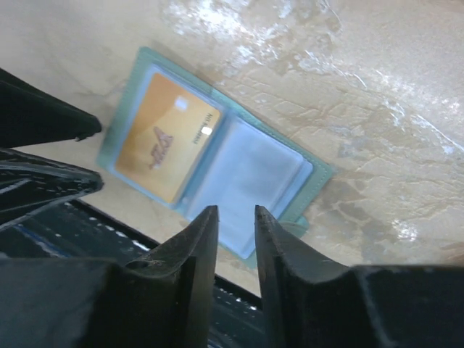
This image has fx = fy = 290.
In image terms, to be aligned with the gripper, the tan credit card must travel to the right.
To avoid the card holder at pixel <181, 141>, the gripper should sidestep right.
